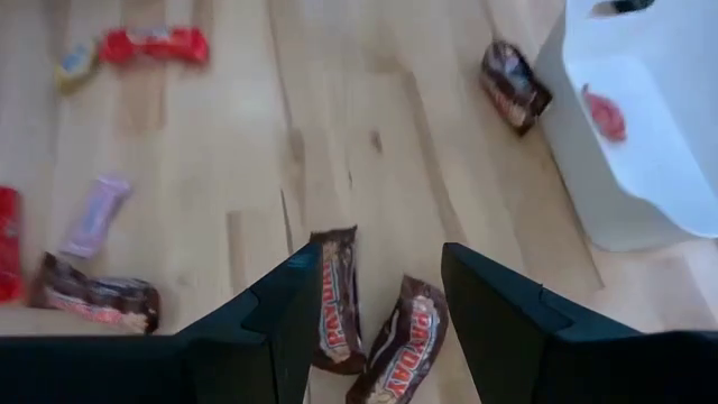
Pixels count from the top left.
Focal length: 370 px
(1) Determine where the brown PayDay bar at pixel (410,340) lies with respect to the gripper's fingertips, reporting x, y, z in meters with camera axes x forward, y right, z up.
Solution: (0.122, 0.022, -0.068)
